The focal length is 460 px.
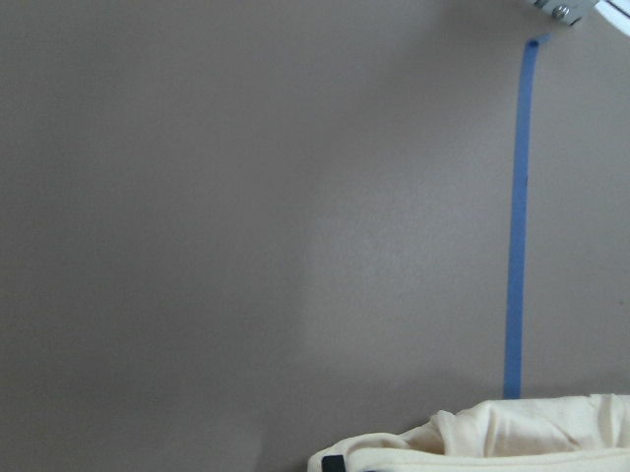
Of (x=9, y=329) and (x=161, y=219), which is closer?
(x=9, y=329)

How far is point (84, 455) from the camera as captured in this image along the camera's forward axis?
0.160 metres

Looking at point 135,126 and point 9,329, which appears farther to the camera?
point 135,126

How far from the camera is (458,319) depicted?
0.225 m

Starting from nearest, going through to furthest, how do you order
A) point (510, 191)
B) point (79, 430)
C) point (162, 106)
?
point (79, 430), point (162, 106), point (510, 191)

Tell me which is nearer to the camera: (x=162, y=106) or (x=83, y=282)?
(x=83, y=282)

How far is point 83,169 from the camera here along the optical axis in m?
0.190

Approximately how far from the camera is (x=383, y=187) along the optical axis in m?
0.235

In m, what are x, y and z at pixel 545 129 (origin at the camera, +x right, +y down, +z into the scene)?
(0.144, -0.068, 0.286)

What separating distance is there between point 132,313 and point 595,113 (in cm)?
30.9

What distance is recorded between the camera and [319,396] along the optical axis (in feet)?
0.631

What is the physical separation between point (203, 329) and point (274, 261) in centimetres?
4.3

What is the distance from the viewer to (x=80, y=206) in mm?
186

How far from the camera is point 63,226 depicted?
181 millimetres

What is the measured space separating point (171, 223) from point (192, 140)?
42 mm

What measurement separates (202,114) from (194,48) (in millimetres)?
37

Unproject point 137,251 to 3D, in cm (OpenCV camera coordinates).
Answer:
(-7.3, 0.5, 18.7)

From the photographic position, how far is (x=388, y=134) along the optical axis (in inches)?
9.68

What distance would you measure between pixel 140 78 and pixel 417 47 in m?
0.159

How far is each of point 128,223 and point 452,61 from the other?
8.23 inches

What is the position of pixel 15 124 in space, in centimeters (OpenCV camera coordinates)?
(-12.3, -4.7, 18.7)

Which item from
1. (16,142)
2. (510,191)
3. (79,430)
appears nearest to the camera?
(79,430)

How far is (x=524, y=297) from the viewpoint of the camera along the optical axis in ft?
0.791
